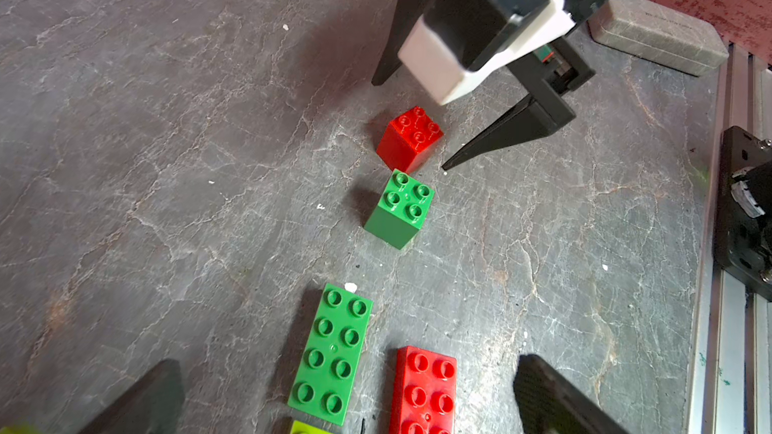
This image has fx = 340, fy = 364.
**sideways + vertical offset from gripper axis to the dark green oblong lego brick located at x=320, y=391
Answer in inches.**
Go 0.6 inches left and 3.6 inches down.

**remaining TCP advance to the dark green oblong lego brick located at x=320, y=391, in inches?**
Something like 2.1 inches.

